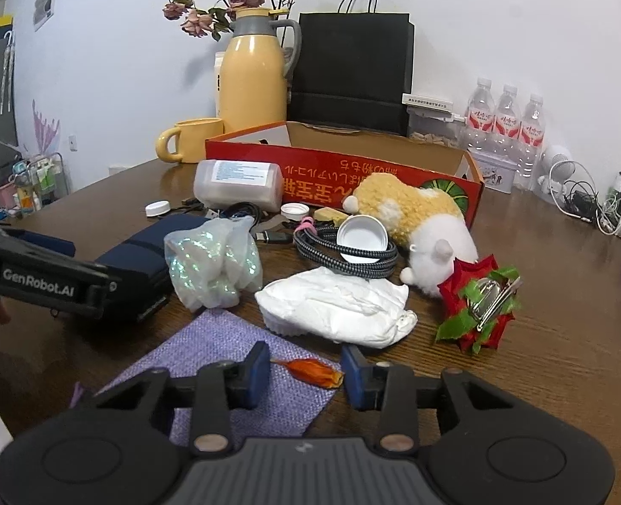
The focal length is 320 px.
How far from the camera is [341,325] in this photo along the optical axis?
15.9 centimetres

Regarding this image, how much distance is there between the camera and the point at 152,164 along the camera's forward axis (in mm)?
557

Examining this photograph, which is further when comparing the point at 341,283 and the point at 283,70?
the point at 283,70

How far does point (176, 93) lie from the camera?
2.965ft

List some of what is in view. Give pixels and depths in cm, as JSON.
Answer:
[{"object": "purple woven cloth", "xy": [220, 343], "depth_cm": 17.3}, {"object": "orange petal", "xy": [314, 372], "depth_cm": 15.0}]

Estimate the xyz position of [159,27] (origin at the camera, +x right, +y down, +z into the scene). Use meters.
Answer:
(-0.520, -0.801, 0.805)

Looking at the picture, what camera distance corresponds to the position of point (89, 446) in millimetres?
42

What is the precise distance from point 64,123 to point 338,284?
1848 millimetres

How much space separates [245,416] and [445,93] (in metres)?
0.741

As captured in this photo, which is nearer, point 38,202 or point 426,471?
point 426,471

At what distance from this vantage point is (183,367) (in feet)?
0.510

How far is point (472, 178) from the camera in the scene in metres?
0.332

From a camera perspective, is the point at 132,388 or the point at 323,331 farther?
the point at 323,331

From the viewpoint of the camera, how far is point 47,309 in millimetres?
185

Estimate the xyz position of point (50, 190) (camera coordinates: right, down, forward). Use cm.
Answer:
(-144.0, -37.4, 129.4)

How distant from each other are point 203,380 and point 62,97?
189.2cm

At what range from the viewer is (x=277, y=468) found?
1.81 inches

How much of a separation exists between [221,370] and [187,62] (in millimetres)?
1060
